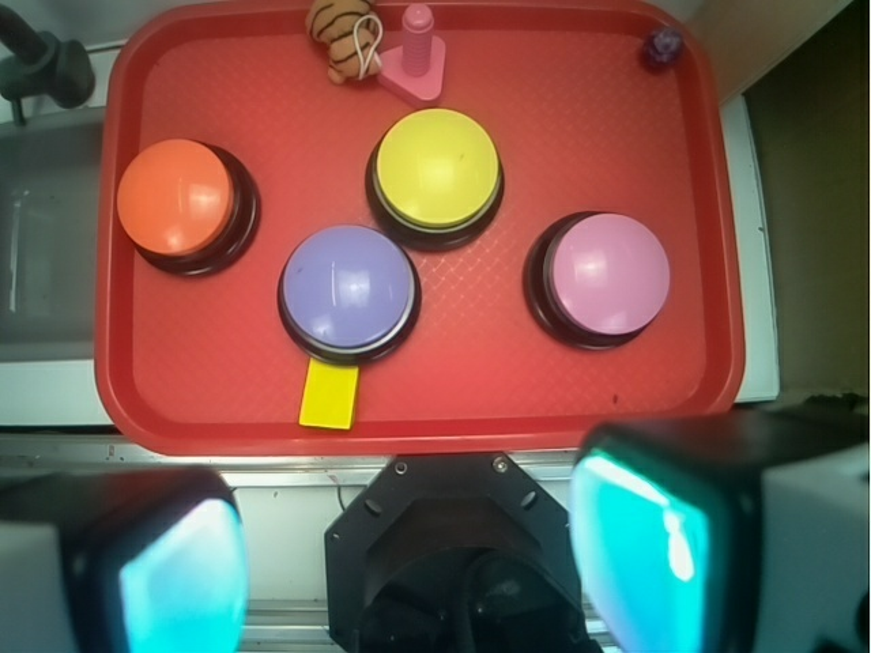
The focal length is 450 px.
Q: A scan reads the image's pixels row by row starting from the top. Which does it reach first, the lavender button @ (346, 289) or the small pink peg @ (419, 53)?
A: the small pink peg
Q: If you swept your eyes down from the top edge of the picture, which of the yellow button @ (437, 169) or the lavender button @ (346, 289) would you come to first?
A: the yellow button
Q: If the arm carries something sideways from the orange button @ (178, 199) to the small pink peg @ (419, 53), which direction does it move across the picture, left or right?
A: right
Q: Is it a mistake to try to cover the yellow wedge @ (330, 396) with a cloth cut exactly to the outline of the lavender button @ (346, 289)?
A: no
